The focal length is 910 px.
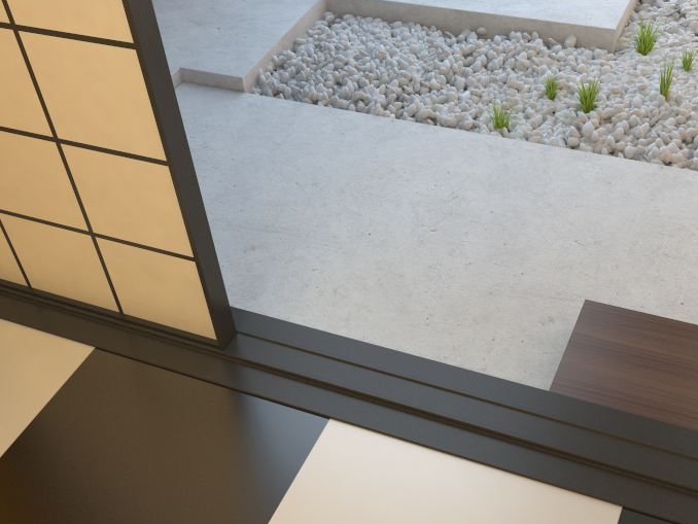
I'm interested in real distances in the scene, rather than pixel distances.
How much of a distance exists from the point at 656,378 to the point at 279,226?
1236 mm

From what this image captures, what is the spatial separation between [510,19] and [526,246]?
1.30m

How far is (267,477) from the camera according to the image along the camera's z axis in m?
1.94

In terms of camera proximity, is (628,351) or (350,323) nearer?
(628,351)

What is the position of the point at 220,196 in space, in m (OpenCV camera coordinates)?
(-0.41, -0.21, 2.96)

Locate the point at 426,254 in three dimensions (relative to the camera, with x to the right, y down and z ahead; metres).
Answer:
(0.23, -0.02, 2.65)

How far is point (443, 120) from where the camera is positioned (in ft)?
10.4

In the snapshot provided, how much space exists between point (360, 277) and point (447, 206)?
0.40m

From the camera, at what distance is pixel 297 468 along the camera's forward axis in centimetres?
195

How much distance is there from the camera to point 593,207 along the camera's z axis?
2.75 meters

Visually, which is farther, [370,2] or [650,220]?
[370,2]

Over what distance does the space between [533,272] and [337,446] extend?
87cm

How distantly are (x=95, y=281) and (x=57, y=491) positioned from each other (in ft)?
1.85

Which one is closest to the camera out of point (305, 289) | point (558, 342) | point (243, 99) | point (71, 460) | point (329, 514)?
point (329, 514)

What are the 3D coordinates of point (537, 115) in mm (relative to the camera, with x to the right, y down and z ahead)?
(655, -503, 3194)

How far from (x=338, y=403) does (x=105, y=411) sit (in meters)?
0.55

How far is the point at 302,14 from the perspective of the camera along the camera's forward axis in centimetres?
374

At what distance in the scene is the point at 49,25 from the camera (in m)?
1.79

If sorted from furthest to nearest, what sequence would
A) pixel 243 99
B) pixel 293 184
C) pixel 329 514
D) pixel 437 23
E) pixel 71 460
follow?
pixel 437 23 > pixel 243 99 > pixel 293 184 > pixel 71 460 > pixel 329 514

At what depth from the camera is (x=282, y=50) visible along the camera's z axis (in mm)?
3638

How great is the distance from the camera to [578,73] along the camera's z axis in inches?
133

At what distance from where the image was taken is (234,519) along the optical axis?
1868 millimetres
